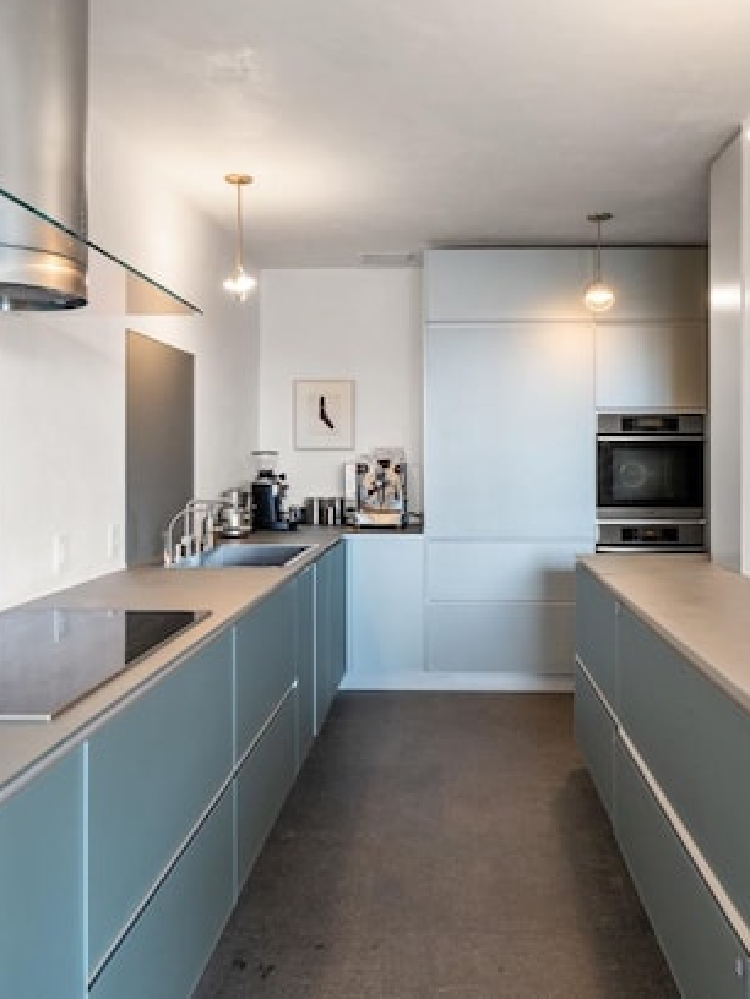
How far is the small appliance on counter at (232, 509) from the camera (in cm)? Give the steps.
Endpoints: (234, 487), (234, 538)
Real size: about 26.6 cm
Size in the image = 538 - 487 = 51 px
Focal length: about 820 px
Distance = focal length * real size / size in the image = 820 * 26.6 / 51 = 427.7 cm
